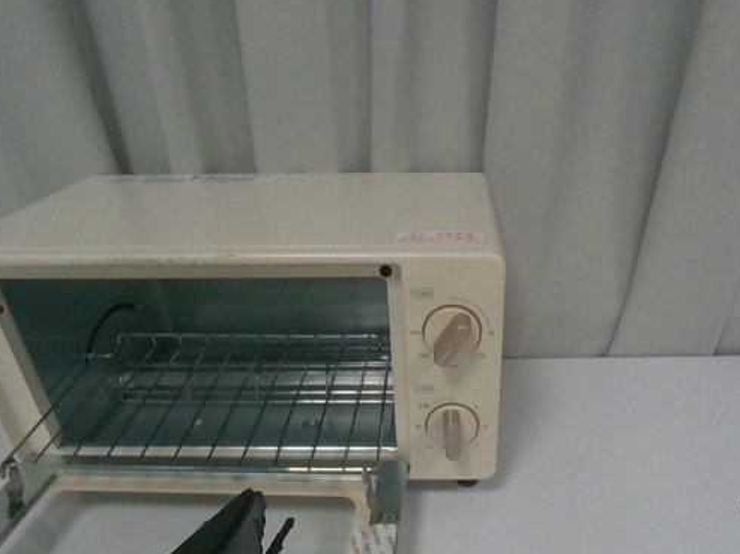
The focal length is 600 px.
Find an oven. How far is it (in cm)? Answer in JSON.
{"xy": [182, 341], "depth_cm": 56.7}
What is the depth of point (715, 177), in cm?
50.6
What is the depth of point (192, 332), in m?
0.570
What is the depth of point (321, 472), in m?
0.438
